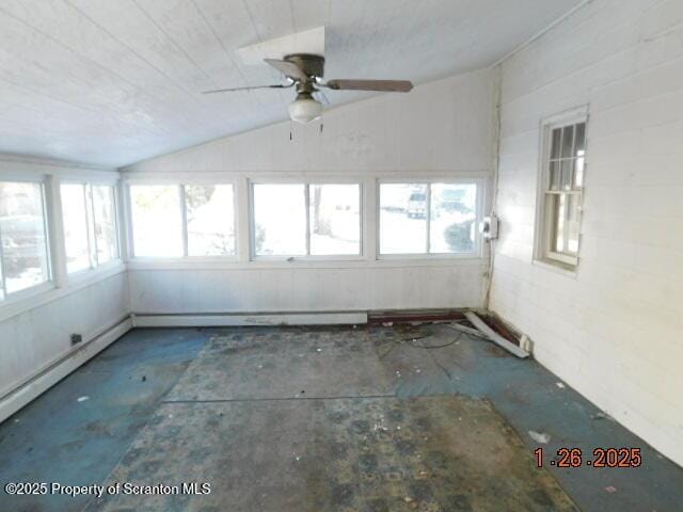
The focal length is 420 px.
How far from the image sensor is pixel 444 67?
16.1 feet

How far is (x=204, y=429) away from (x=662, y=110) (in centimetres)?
406

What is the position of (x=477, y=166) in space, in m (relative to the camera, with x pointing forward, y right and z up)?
(5.70, 1.86, 1.22)

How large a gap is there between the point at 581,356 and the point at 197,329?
4.49 metres

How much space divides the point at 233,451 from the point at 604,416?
292 centimetres

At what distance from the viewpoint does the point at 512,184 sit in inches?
202

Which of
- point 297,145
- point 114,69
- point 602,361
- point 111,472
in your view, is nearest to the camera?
point 114,69

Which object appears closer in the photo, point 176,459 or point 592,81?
point 176,459

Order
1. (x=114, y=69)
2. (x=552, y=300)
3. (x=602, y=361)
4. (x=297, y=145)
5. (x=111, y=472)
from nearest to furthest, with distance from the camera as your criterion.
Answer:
1. (x=114, y=69)
2. (x=111, y=472)
3. (x=602, y=361)
4. (x=552, y=300)
5. (x=297, y=145)

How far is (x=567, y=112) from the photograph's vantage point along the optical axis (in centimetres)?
395

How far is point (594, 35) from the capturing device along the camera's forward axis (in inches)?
140

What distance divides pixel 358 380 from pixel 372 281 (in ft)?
6.54

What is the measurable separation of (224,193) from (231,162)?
426 mm

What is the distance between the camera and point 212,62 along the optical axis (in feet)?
8.80

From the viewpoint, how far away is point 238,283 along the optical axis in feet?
18.8

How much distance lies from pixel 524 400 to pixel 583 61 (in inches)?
120

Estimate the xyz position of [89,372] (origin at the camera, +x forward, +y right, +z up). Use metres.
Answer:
(4.30, -2.60, -1.20)

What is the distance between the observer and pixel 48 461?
2.89 m

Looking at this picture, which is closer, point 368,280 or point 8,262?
point 8,262

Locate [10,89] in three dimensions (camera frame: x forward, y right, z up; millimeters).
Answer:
(2180, -1730, 872)

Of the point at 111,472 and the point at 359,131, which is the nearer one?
the point at 111,472

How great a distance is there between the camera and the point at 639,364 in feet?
10.1

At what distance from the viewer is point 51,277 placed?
417 cm
